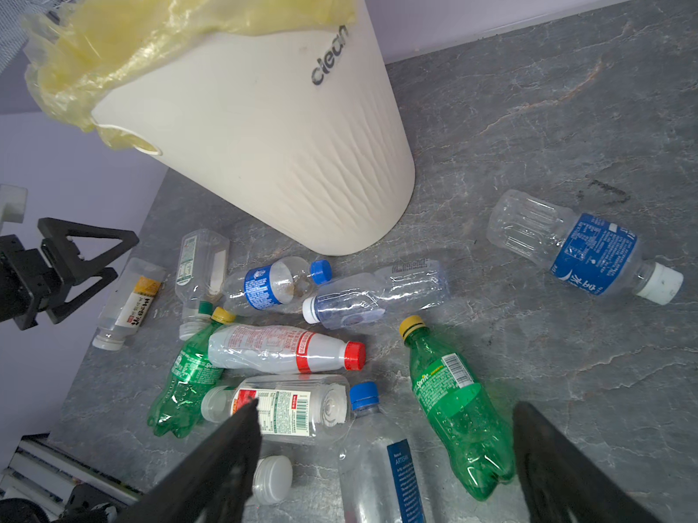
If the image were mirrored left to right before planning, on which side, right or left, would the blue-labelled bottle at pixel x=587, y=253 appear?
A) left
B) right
A) left
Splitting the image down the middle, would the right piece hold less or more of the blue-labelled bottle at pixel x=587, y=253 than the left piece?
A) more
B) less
A) more
